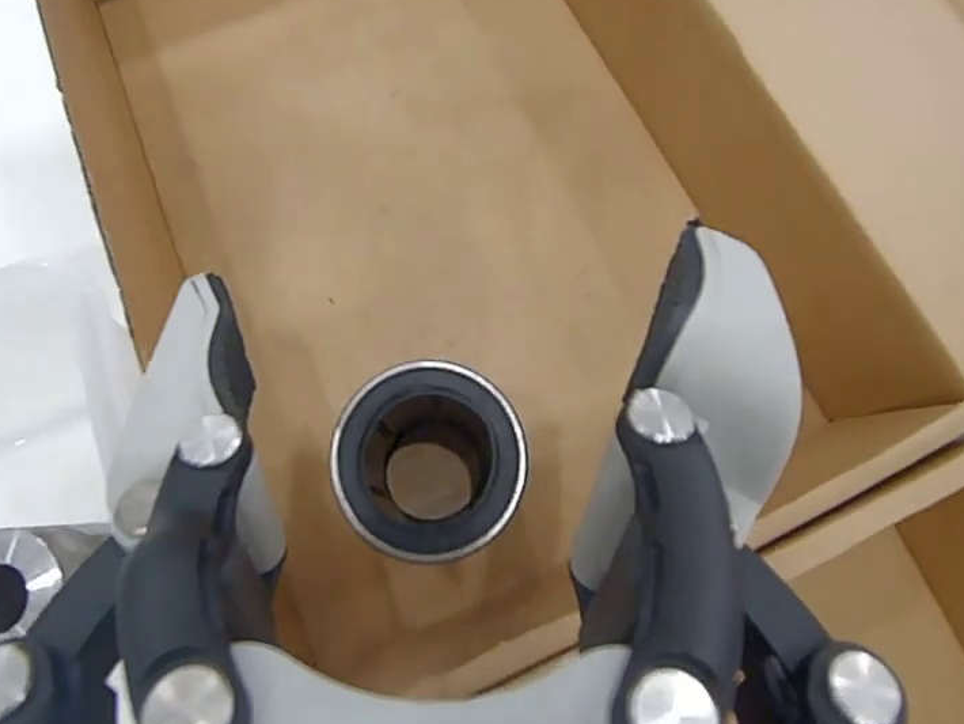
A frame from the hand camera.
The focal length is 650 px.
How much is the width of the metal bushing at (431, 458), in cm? 5.0 cm
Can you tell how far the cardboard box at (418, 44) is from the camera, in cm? 29.0 cm
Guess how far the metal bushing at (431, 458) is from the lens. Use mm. 230 mm
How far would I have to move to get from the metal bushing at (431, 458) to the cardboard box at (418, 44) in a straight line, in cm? 17.8 cm
